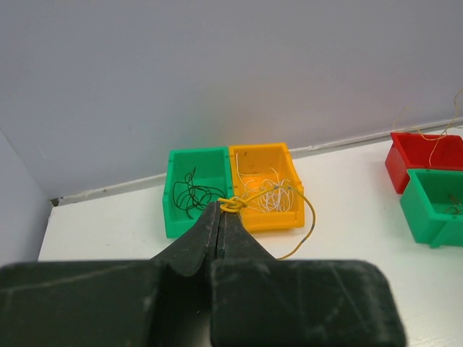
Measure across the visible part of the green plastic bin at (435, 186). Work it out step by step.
Real size ≈ 13.6 cm
Opposite edges: (431, 170), (431, 246)
Apparent size = 246 - 170 = 76 px
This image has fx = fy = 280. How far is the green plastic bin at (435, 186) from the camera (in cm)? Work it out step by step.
Depth = focal length · real size / apparent size = 280 · 13.6 / 76 = 50.1 cm
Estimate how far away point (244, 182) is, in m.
0.606
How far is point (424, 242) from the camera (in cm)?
48.2
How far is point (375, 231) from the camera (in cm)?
50.9
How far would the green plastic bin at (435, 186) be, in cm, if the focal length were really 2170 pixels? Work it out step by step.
Depth = focal length · real size / apparent size = 2170 · 13.6 / 76 = 388.3 cm
